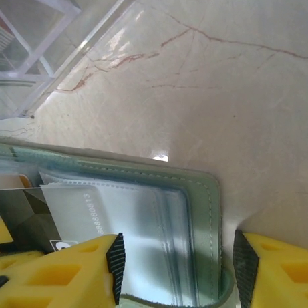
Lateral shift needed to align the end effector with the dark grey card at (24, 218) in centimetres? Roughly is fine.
Close to 7 cm left.

